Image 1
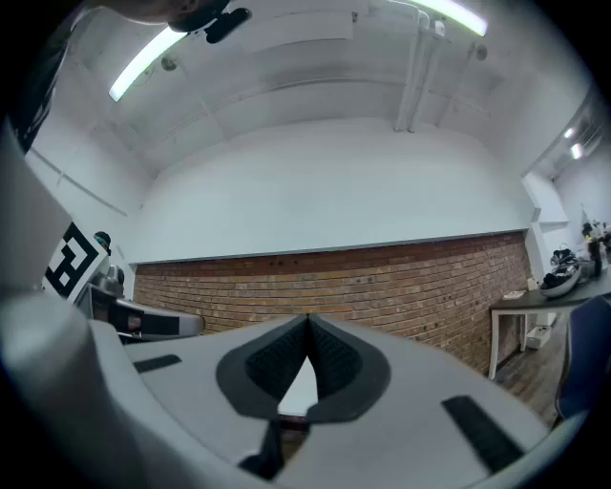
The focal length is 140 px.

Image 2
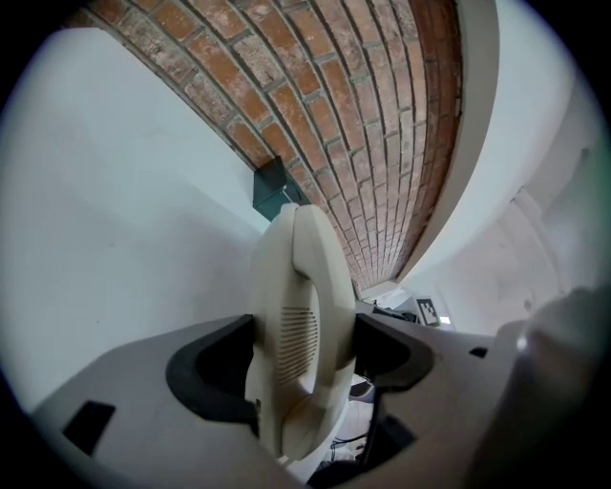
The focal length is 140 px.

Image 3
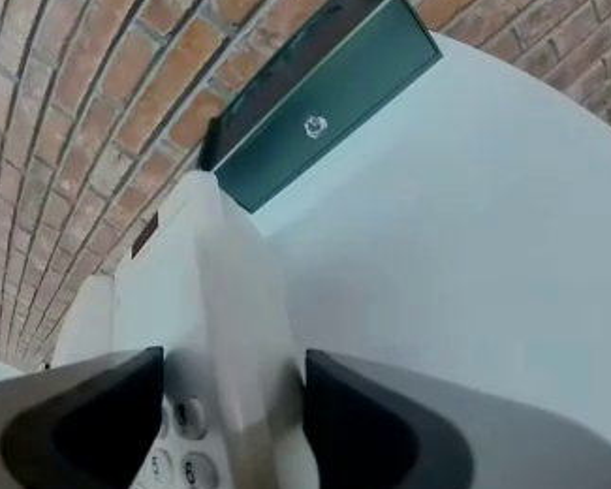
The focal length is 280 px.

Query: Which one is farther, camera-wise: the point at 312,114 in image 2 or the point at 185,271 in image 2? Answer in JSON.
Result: {"answer": "point at 312,114 in image 2"}
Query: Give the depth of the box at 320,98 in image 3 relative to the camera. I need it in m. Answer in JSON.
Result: {"answer_m": 0.226}
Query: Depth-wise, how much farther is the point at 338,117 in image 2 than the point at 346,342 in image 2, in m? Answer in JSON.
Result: {"answer_m": 0.205}
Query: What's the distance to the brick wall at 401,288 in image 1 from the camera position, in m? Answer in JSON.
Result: {"answer_m": 0.924}
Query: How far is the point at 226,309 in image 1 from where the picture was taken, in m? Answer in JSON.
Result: {"answer_m": 1.044}
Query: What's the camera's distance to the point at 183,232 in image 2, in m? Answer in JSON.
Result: {"answer_m": 0.126}
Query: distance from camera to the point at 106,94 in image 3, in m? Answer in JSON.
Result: {"answer_m": 0.301}
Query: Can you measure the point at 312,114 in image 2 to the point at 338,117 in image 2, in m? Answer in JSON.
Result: {"answer_m": 0.064}
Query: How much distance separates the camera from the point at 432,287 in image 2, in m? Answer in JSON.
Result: {"answer_m": 2.180}
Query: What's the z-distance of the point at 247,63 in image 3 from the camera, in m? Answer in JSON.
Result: {"answer_m": 0.313}
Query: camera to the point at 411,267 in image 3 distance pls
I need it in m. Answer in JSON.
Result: {"answer_m": 0.168}
